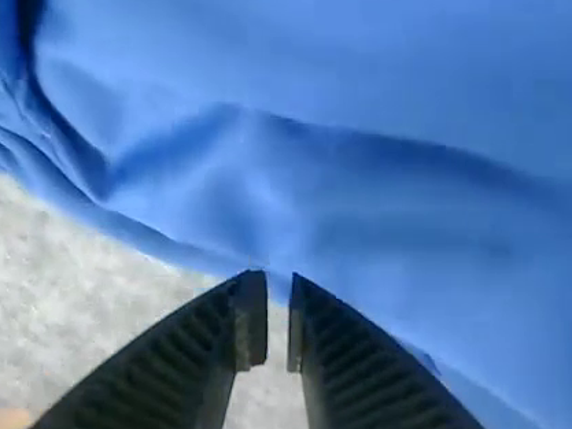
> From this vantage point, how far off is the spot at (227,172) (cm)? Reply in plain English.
Roughly 13.5 cm from the viewpoint.
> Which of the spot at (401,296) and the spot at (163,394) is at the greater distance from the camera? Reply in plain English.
The spot at (401,296) sits farther back.
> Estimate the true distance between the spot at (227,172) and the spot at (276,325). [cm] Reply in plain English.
Around 5.5 cm, point to point.
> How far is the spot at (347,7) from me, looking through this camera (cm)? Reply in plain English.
That's 11.9 cm.
